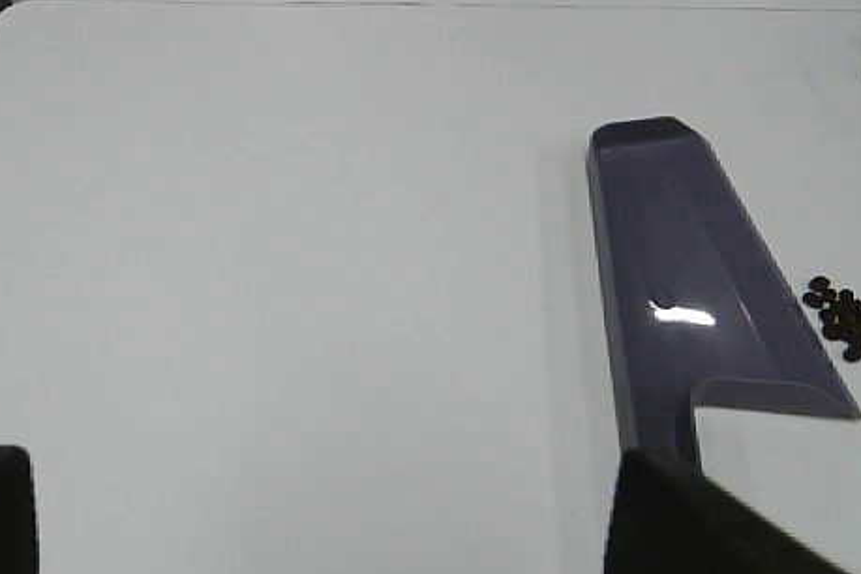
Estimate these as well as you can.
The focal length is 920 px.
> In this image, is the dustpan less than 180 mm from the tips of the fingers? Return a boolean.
False
